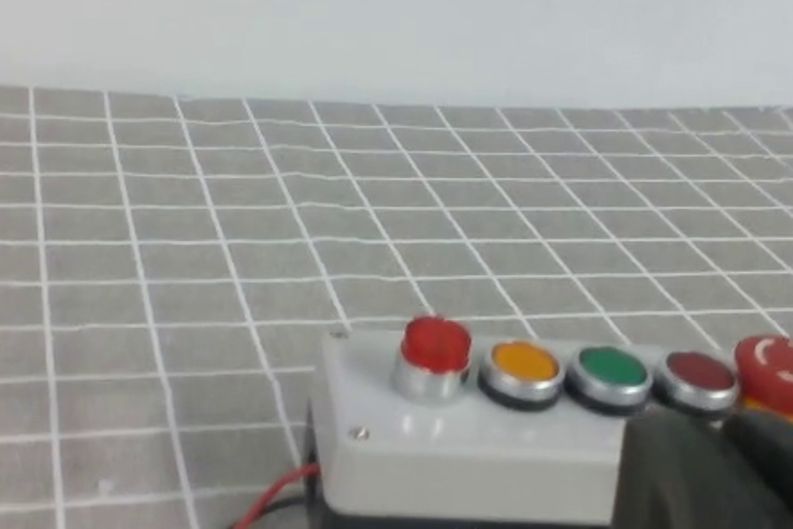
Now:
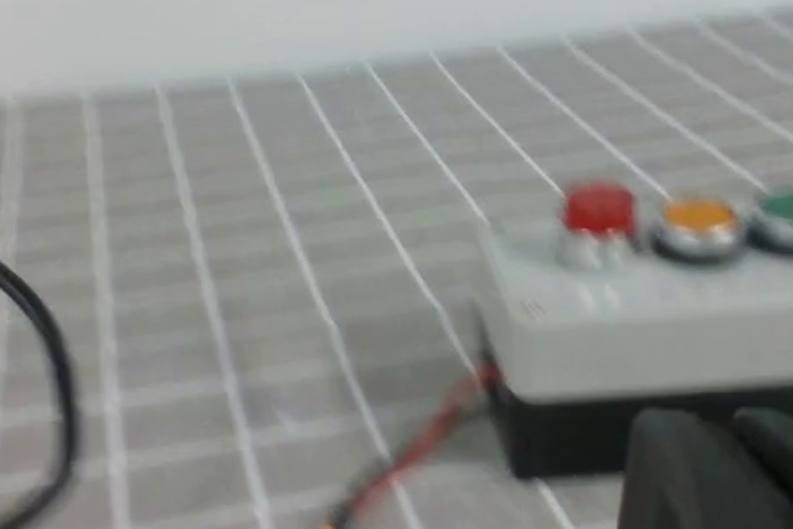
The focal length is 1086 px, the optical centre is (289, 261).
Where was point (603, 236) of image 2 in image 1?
[435, 370]
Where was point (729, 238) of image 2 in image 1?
[546, 386]
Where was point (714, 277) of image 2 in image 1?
[528, 419]
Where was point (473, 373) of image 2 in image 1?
[296, 463]
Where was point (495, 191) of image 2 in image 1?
[346, 261]
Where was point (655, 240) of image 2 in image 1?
[481, 378]
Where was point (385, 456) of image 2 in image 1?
out of view
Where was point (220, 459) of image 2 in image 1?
[30, 518]
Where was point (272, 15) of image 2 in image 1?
[156, 33]
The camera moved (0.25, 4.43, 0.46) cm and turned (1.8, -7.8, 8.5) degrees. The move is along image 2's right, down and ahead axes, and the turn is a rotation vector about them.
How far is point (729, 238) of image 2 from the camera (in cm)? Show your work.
Same point in image 1: (546, 386)
Lens distortion: small
With the camera's turn undone = (546, 386) rotated by (-1.8, 7.8, -8.5) degrees = (728, 374)
Parallax in y = 374 - 238 = 136 px
Pixels from centre = 374 - 261 = 113 px
Depth = (focal length * move down - pixels from centre * move ahead) / parallax = (1086 * 4.43 - 113 * 0.46) / 136 = (4810.98 - 51.98) / 136 = 4759 / 136 = 35.0 cm
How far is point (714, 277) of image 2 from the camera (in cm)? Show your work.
Same point in image 1: (528, 419)
Lens distortion: small
With the camera's turn undone = (528, 419) rotated by (-1.8, 7.8, -8.5) degrees = (715, 411)
Parallax in y = 411 - 277 = 134 px
Pixels from centre = 411 - 261 = 150 px
Depth = (focal length * move down - pixels from centre * move ahead) / parallax = (1086 * 4.43 - 150 * 0.46) / 134 = (4810.98 - 69) / 134 = 4741.98 / 134 = 35.4 cm
